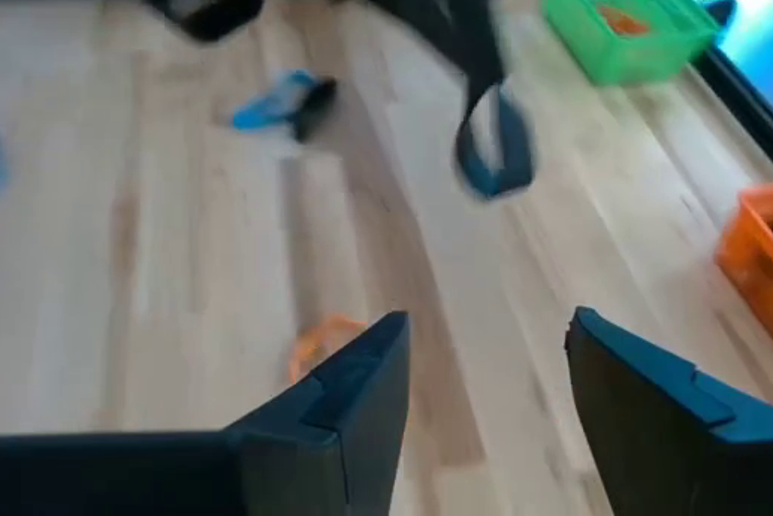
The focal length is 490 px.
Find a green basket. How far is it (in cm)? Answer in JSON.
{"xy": [621, 59], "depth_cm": 41.9}
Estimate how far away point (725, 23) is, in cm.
50.2
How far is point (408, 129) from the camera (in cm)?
38.2
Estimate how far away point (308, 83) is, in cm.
39.5
